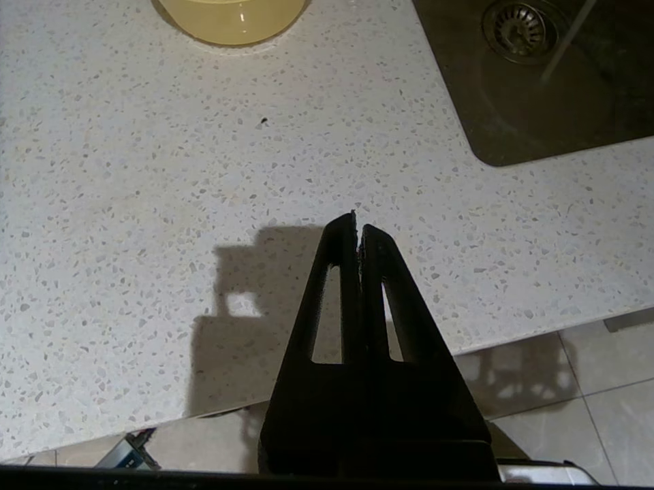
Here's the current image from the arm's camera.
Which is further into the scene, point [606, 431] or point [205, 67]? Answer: point [606, 431]
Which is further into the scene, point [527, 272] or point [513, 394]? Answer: point [513, 394]
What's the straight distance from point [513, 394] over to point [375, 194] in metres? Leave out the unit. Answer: 0.848
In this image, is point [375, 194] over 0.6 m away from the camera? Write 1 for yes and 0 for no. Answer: 0
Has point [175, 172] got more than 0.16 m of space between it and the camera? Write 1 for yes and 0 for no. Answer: 1
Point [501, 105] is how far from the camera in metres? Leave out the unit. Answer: 0.291
